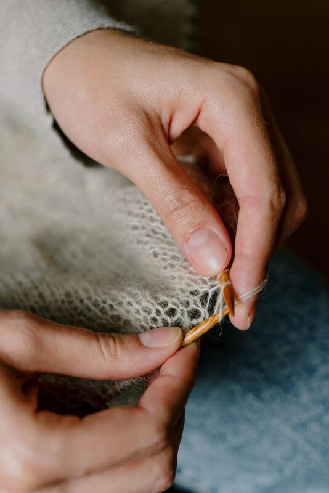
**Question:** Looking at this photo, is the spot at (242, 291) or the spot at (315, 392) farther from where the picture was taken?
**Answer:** The farther one is the spot at (315, 392).

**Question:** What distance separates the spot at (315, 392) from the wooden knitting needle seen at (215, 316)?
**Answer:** 110 mm or so.

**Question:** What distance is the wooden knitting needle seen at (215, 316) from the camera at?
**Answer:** 265 mm.

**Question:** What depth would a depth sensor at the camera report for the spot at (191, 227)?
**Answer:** It's roughly 279 mm from the lens.

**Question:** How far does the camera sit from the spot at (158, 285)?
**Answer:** About 287 mm from the camera.

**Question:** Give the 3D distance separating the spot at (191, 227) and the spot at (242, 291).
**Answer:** Roughly 32 mm.

